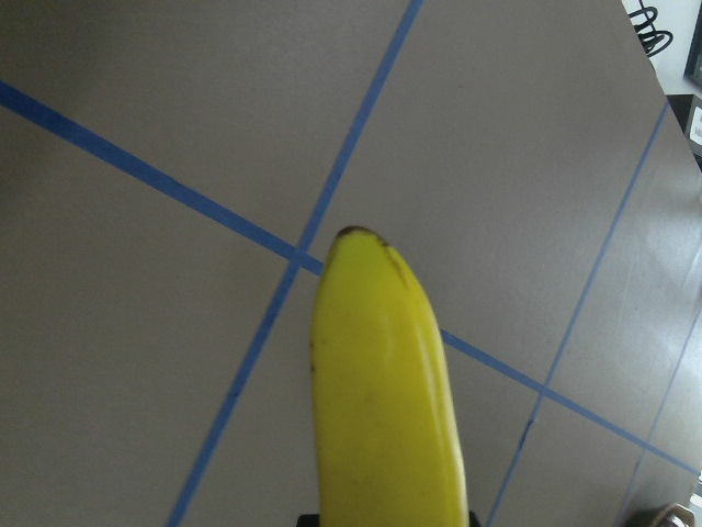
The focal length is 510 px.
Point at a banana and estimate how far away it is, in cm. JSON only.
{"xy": [386, 436], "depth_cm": 12.3}
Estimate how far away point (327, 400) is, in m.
0.133
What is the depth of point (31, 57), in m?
0.240
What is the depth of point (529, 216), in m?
0.510
